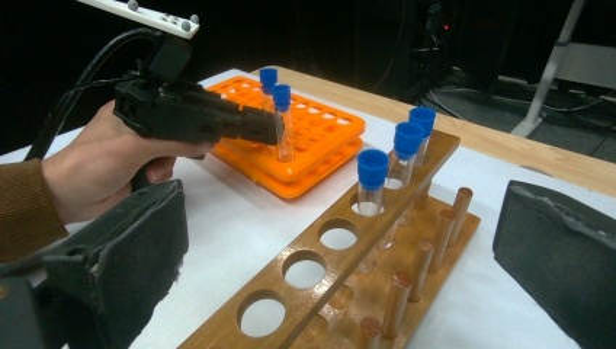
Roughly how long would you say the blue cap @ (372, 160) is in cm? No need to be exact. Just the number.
2
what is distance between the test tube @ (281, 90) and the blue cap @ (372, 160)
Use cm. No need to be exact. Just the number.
12
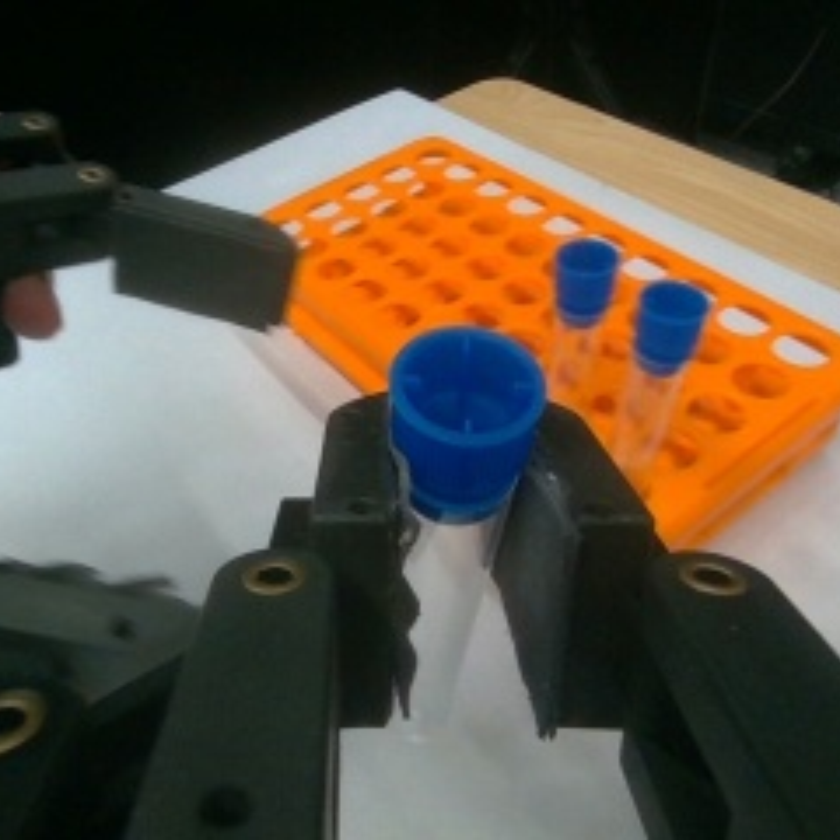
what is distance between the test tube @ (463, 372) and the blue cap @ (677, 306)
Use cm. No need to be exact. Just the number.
12
